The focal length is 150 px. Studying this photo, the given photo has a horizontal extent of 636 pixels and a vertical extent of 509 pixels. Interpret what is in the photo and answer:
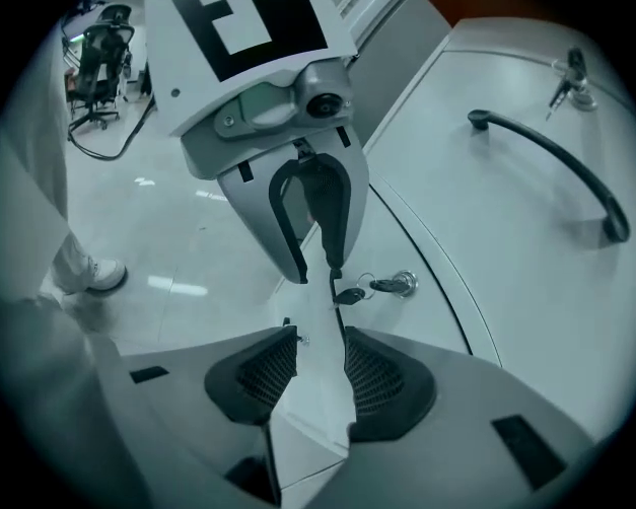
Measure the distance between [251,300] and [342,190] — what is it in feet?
1.53

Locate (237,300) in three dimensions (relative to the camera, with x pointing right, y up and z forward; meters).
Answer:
(-0.253, -0.146, 0.447)

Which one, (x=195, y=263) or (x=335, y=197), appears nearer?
(x=335, y=197)

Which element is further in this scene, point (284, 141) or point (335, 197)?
point (335, 197)

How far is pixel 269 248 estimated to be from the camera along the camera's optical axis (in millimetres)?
122

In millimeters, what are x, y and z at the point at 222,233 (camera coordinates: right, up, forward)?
(-374, 81, 548)

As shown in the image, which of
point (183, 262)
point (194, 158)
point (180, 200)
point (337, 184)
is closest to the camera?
point (194, 158)

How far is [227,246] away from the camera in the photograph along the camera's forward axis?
1.756ft

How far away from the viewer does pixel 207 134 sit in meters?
0.07

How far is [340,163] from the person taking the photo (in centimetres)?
11.3

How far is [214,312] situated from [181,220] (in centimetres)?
39.2

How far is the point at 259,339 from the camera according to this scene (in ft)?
0.21

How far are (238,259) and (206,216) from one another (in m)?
0.24

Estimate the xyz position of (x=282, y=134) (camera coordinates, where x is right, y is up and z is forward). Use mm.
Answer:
(-26, 88, 94)

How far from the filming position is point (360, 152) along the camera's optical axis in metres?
0.11

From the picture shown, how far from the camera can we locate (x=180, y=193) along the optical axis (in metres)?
0.50

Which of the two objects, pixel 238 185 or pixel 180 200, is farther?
pixel 180 200

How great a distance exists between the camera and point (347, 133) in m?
0.11

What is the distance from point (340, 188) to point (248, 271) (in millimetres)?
497

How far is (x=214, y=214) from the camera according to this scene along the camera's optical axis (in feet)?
1.83

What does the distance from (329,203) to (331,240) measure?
0.03 m

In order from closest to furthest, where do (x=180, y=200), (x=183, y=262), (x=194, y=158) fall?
1. (x=194, y=158)
2. (x=183, y=262)
3. (x=180, y=200)

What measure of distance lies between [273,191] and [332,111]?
0.262 ft
